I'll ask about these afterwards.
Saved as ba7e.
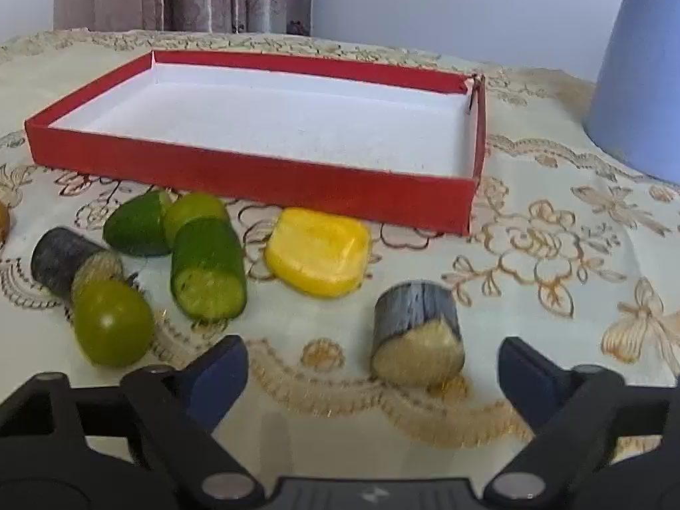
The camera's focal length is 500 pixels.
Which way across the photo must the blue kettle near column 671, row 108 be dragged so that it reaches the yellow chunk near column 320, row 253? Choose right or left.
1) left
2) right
1) left
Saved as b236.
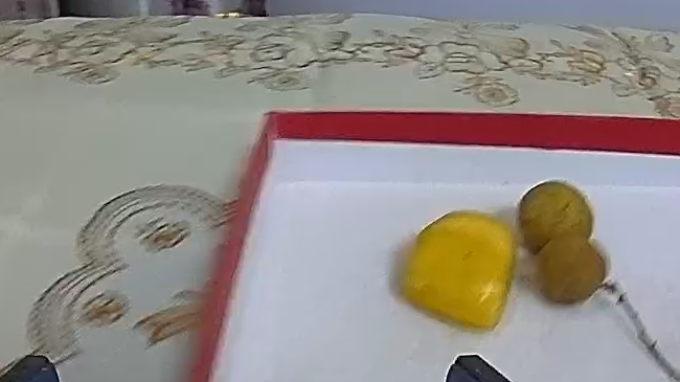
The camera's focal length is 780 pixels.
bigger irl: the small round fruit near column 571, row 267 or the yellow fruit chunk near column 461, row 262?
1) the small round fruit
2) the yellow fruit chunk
2) the yellow fruit chunk
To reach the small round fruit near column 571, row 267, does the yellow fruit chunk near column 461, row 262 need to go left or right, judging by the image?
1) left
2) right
2) right
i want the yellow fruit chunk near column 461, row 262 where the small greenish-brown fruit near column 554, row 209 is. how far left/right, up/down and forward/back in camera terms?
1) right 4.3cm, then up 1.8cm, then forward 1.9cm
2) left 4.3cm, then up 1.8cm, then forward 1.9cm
1) right 4.3cm, then up 1.8cm, then forward 1.9cm
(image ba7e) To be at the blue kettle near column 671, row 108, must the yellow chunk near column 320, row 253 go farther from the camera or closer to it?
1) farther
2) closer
1) farther
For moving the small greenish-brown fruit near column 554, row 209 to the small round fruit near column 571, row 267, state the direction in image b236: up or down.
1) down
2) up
1) down
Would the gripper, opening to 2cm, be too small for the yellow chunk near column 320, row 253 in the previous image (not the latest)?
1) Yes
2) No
1) Yes
